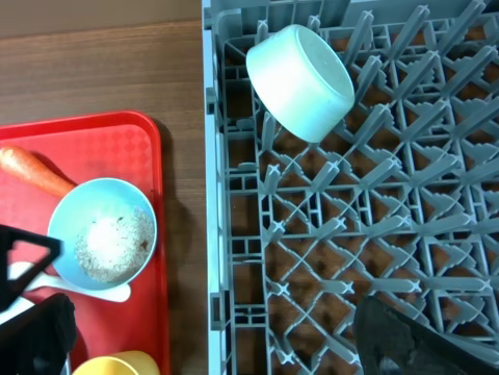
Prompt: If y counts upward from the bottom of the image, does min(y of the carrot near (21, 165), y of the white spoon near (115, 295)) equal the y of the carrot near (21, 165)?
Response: no

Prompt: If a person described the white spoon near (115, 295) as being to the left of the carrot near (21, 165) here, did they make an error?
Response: yes

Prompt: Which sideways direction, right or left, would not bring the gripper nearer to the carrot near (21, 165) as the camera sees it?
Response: right

